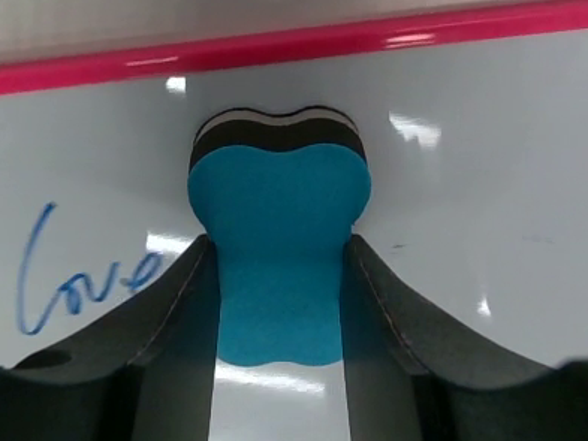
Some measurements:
the eraser at (277,239) depth (cm): 14.1
point (560,87) depth (cm): 14.1
point (347,290) depth (cm): 12.5
point (26,248) depth (cm): 17.2
